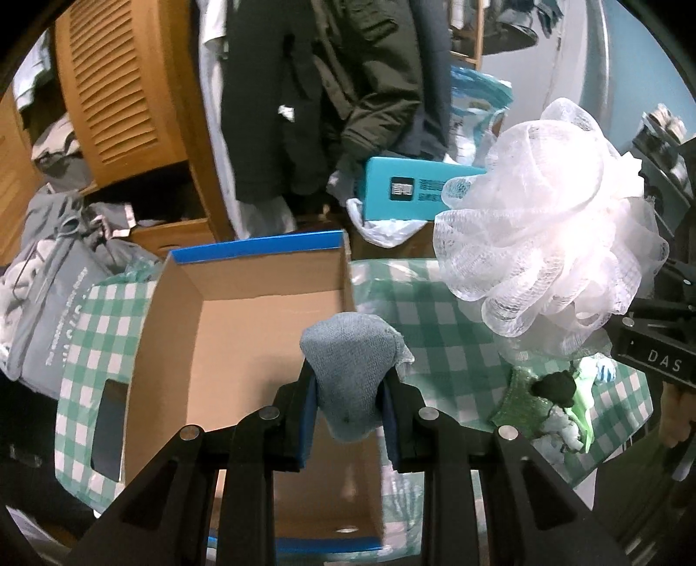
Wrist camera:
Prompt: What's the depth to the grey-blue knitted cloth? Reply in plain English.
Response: I'd say 10.5 centimetres.

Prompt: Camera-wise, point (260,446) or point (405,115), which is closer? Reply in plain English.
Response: Point (260,446) is nearer.

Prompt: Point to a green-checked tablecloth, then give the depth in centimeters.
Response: (434,322), 35.4 centimetres

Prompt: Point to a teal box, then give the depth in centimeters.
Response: (408,191), 51.3 centimetres

